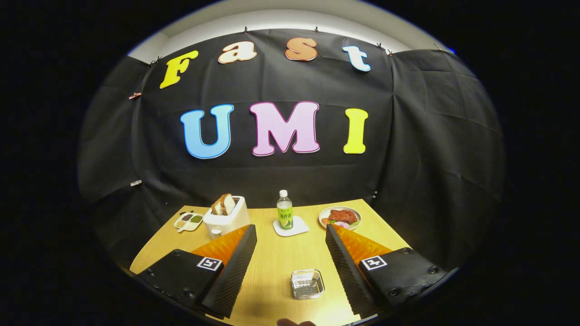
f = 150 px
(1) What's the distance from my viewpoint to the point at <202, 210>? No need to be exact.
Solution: approximately 0.77 m
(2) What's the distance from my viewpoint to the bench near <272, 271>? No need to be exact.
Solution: approximately 0.37 m
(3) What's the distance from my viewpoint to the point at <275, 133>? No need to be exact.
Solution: approximately 0.74 m
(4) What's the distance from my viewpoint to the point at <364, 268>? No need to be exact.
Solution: approximately 0.06 m
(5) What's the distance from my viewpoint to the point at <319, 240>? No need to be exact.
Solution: approximately 0.52 m
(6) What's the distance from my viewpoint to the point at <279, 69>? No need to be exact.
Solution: approximately 0.64 m
